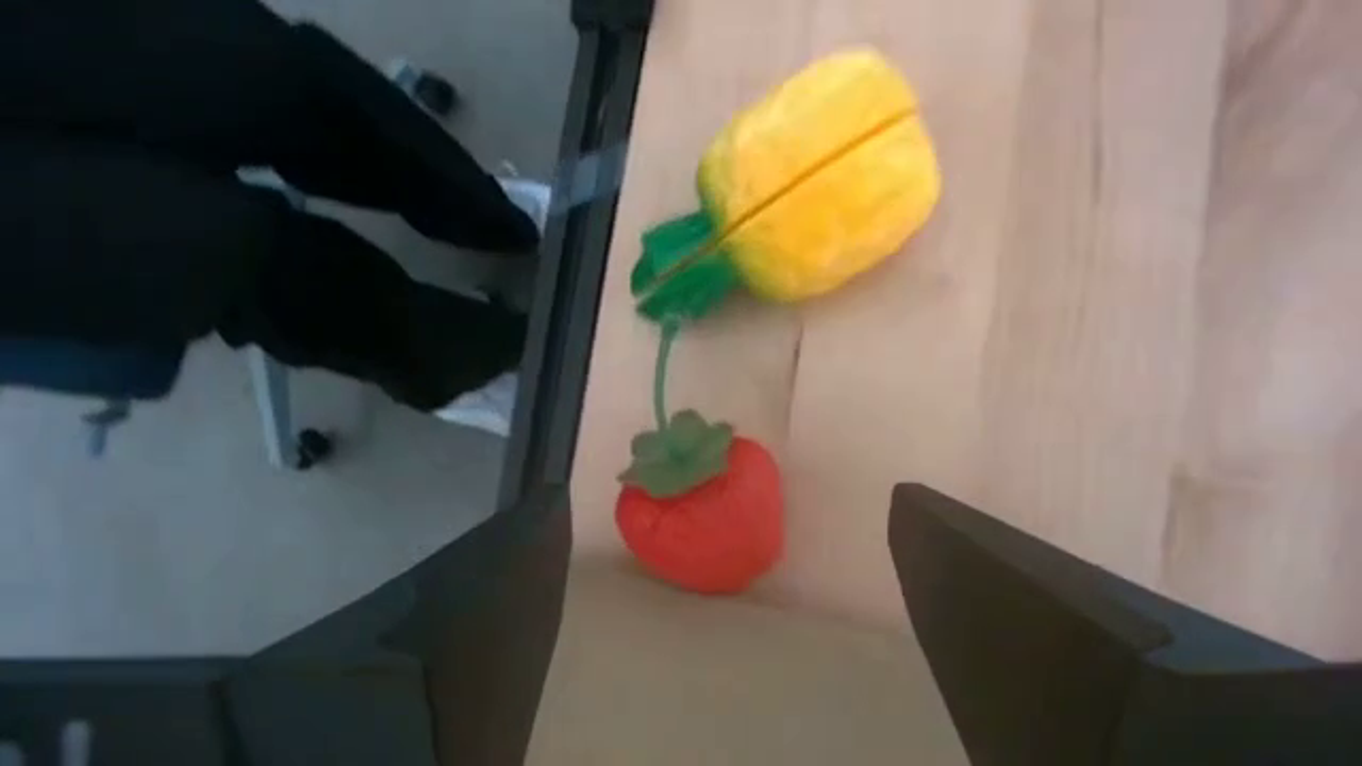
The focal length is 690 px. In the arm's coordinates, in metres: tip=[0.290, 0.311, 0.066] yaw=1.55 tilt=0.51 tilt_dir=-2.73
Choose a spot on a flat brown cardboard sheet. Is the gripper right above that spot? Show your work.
Flat brown cardboard sheet: at (703, 692)
Going straight down, the gripper lands at: (770, 490)
Error right in the image ≈ -0.018 m
Error up in the image ≈ -0.050 m
Image right, in the arm's axes = (cos(yaw), sin(yaw)) = (cos(1.55), sin(1.55)) = (0.021, 1.000)
Image up, in the arm's axes = (-sin(yaw), cos(yaw)) = (-1.000, 0.021)
Move = error right · image right + error up · image up = -0.018 · (0.021, 1.000) + (-0.050) · (-1.000, 0.021) = (0.050, -0.019) m
New position = tip + move = (0.290, 0.311) + (0.050, -0.019) = (0.340, 0.292) m
Length of the move = √(0.050² + (-0.019)²) = 0.053 m
Lined up (within 0.02 m)? 0.053 ≥ 0.02, so no
